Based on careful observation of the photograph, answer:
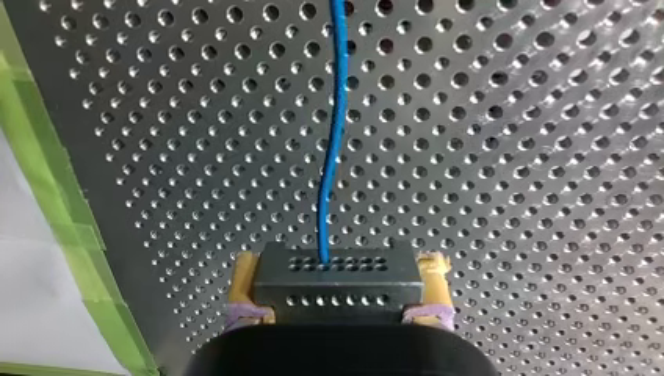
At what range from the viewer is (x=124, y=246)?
1.246 ft

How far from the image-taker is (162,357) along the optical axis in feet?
1.55

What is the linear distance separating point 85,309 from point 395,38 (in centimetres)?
37.5

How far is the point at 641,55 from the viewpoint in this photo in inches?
9.38

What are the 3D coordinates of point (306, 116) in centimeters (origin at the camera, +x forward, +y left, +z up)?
(28.5, 1.7, 5.1)

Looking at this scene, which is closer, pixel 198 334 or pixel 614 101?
pixel 614 101

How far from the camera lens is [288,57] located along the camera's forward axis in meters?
0.26

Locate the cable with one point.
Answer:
(332, 133)

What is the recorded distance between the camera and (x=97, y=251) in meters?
0.39

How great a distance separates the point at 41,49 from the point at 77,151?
0.07 metres

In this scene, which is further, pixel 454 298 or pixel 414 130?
pixel 454 298

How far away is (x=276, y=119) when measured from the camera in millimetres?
289

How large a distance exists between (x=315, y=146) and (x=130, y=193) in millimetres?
146

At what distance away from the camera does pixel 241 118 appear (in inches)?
11.50

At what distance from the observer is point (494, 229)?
317mm

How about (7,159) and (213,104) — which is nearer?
(213,104)

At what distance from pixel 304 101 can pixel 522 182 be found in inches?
5.62

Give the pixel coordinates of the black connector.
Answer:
[337,278]

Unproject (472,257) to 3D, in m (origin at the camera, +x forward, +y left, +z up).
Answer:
(0.335, -0.098, -0.040)
